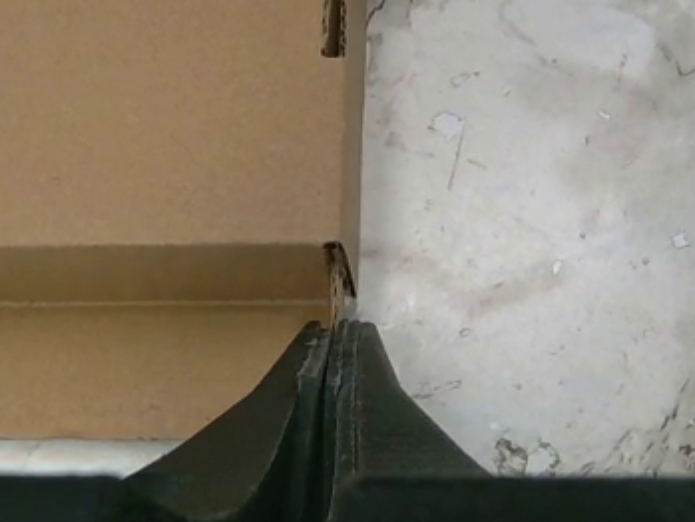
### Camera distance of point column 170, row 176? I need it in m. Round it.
0.15 meters

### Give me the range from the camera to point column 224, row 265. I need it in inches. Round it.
6 inches

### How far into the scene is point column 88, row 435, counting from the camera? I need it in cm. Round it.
16 centimeters

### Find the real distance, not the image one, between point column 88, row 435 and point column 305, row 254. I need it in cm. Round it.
6 centimeters

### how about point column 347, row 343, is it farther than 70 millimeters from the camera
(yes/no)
yes

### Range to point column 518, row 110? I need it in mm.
184 millimeters

